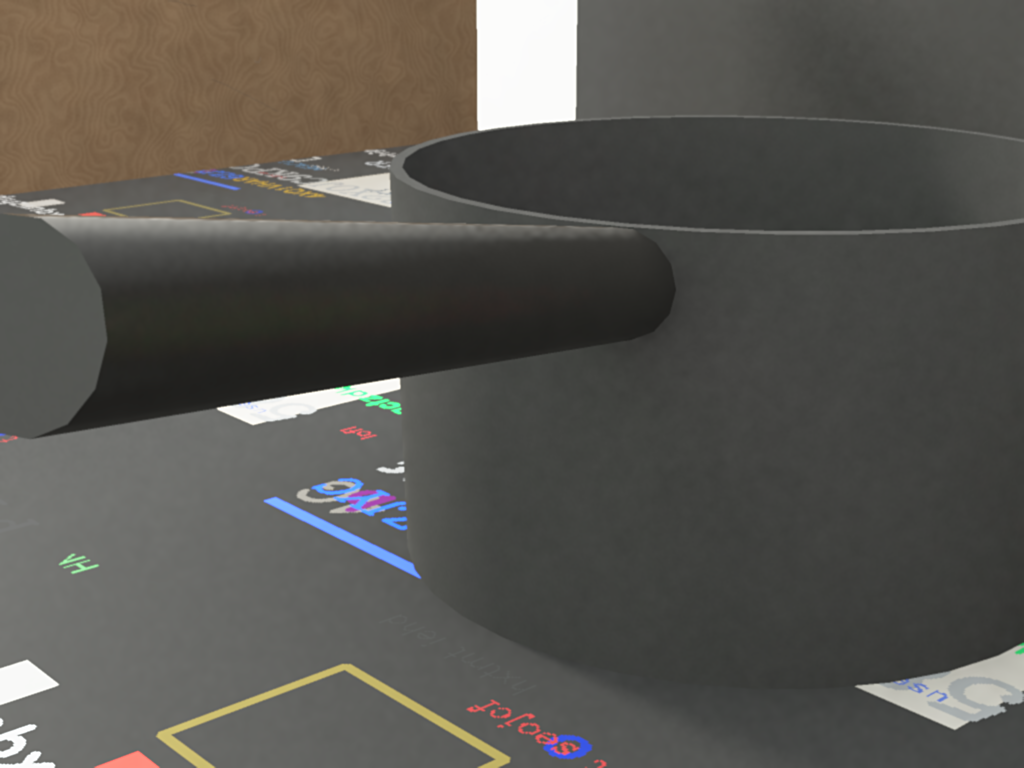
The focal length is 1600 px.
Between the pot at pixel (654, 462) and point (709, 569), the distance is 25 millimetres.
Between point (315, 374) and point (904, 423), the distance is 156 millimetres.
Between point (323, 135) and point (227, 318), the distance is 848 millimetres.
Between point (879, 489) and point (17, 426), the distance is 200 millimetres.
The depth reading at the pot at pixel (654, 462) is 317 millimetres.
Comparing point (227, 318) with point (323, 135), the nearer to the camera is point (227, 318).
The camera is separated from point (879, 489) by 315 millimetres.
